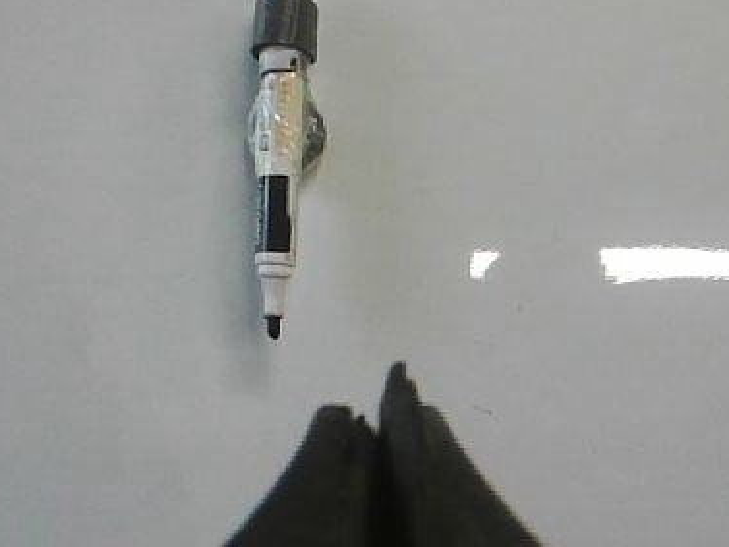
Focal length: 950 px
point (86, 486) range from camera ... 362 mm
distance from point (198, 418) to point (641, 18) ... 232 mm
real distance point (18, 169) to point (304, 70) ... 121 mm
estimated depth of point (641, 18) ... 372 mm
